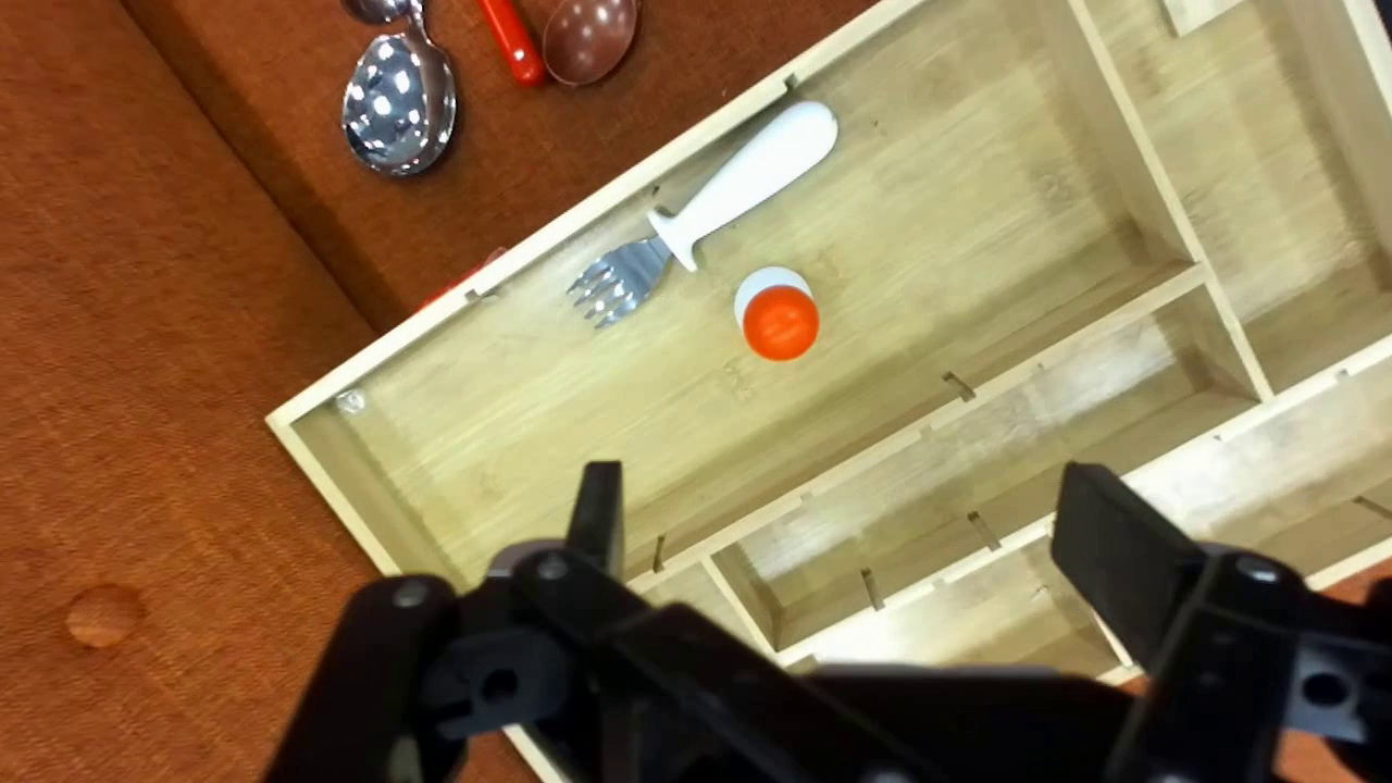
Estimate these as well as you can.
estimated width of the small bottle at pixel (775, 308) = 0.03 m.
